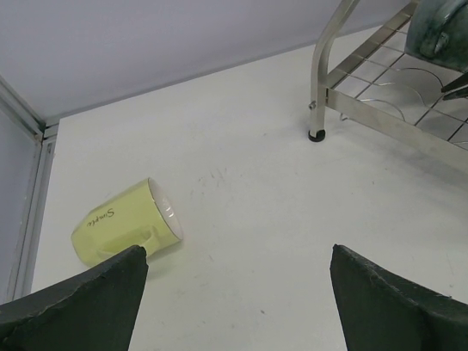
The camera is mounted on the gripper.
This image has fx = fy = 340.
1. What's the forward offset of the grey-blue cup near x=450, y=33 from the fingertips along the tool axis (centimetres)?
About 30.5 cm.
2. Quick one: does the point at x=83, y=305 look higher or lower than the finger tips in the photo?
The point at x=83, y=305 is lower in the photo.
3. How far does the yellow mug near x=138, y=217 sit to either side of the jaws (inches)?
It comes to 4.4 in to the left.
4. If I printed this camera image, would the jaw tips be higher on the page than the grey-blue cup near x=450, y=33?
No.
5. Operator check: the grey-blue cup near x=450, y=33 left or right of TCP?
Right, as far as I can tell.
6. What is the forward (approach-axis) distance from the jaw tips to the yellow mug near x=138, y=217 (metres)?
0.147 m forward.
